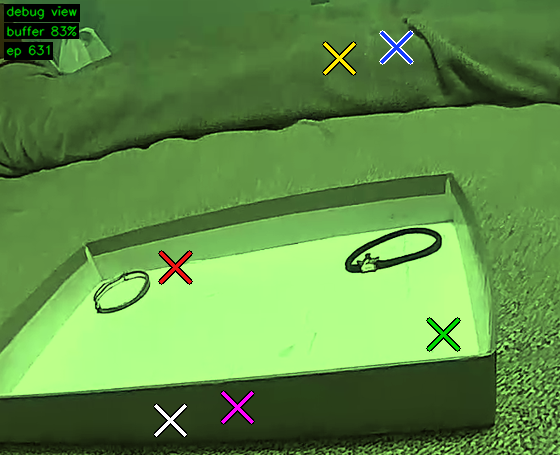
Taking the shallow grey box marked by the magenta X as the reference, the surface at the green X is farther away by 41 millimeters.
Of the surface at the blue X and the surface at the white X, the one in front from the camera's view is the surface at the white X.
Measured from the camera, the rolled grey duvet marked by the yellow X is 725 millimeters away.
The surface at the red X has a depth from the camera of 393 millimeters.
